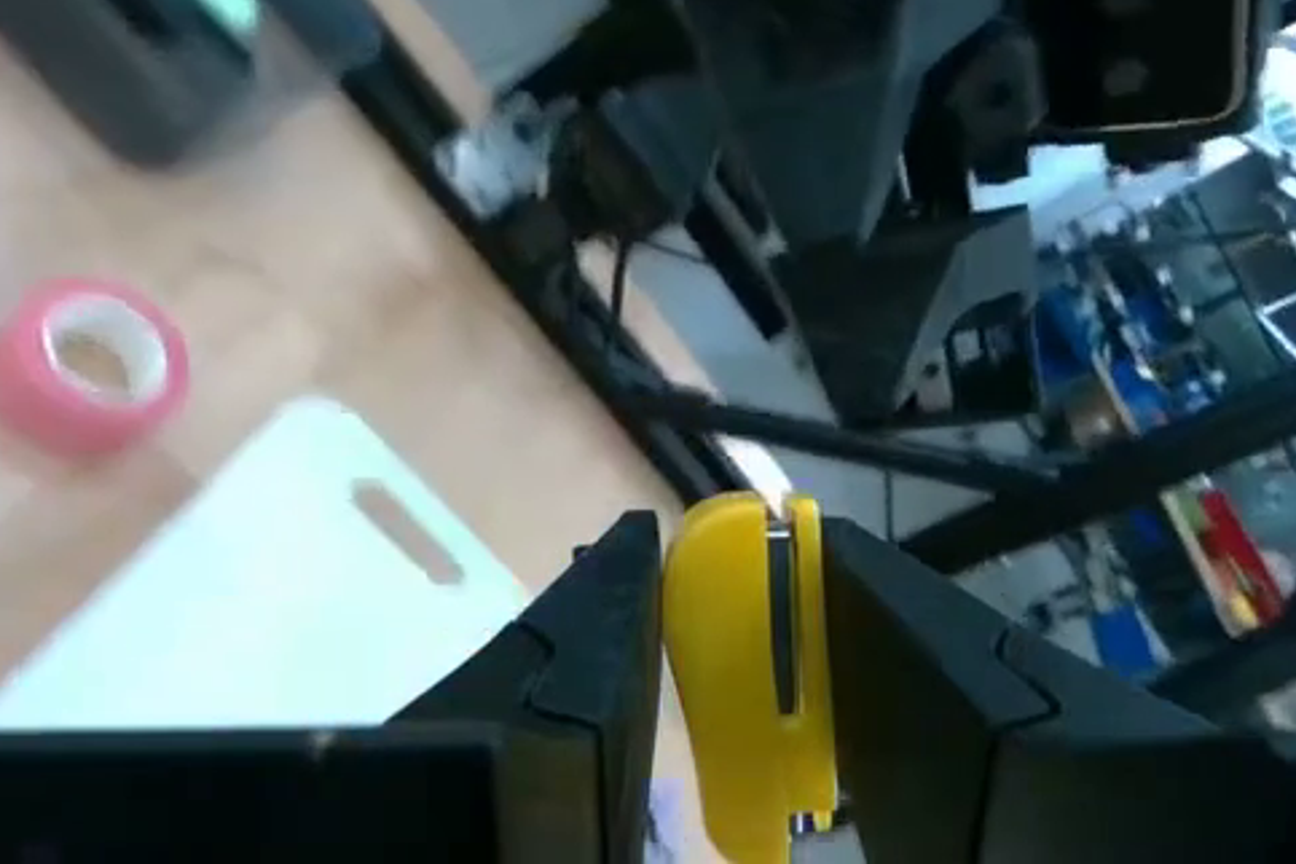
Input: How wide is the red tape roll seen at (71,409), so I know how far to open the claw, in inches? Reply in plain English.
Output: The breadth of the red tape roll seen at (71,409) is about 2.5 in.
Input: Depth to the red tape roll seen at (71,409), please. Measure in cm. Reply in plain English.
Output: The estimated depth of the red tape roll seen at (71,409) from the camera is 29.9 cm.
